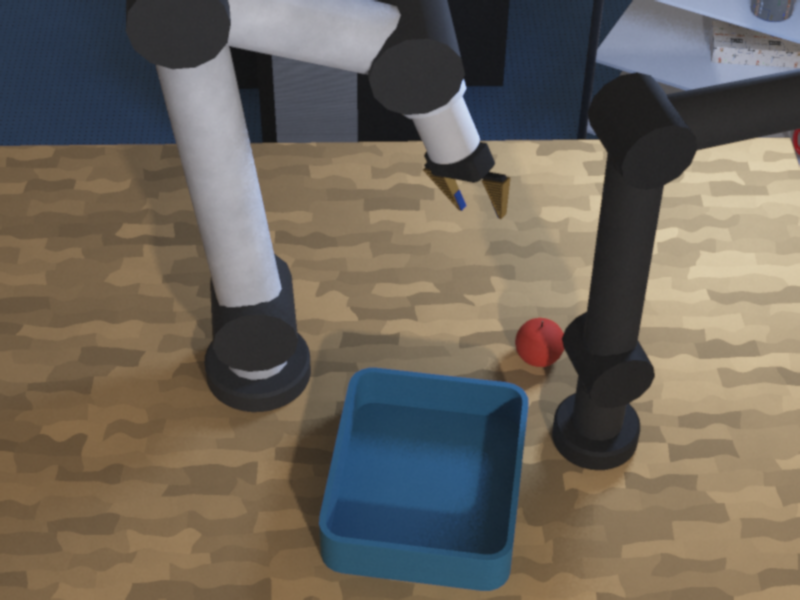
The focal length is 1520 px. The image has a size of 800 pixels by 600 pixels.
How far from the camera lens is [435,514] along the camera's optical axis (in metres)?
1.839

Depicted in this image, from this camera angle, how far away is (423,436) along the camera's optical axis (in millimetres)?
1923

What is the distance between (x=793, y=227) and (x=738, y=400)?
354 mm

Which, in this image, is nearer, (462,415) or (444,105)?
(444,105)

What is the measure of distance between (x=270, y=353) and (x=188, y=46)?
476 millimetres

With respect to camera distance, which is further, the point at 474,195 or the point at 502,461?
the point at 474,195

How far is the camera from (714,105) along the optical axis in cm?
156.7

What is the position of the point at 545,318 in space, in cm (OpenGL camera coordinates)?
(19.1, -2.4, -199.6)

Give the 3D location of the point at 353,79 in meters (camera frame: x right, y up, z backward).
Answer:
(-0.094, 0.445, -3.067)

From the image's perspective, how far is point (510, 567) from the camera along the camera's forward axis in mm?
1772

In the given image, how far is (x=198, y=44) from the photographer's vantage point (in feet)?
5.059

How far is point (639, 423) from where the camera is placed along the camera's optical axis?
1.903 meters

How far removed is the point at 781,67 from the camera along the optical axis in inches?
111.88

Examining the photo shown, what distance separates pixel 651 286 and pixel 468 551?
1.710 feet

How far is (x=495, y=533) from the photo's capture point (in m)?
1.821

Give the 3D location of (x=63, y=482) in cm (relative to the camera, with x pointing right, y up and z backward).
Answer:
(-41.4, -22.5, -187.1)

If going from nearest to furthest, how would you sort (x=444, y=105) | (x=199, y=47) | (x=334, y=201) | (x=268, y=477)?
(x=199, y=47)
(x=444, y=105)
(x=268, y=477)
(x=334, y=201)

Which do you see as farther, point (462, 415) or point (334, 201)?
point (334, 201)

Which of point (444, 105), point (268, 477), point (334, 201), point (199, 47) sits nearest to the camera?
point (199, 47)

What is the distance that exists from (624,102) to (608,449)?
0.507 meters

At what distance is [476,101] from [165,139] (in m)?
0.732

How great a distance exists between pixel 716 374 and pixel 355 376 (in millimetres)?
482

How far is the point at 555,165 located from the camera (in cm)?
229.3
